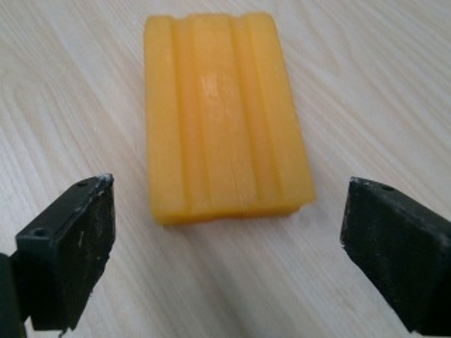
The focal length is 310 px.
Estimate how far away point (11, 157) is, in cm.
16.2
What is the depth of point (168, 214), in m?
0.128
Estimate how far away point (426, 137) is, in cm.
18.0
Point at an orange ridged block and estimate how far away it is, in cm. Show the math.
Location: (224, 114)
Endpoints: (145, 122), (294, 109)
Apparent size = √((294 - 145)² + (122 - 109)²) = 150 px
Physical size ≈ 7.0 cm
Distance from the camera = focal length · physical size / apparent size = 310 · 7.0 / 150 = 14.5 cm
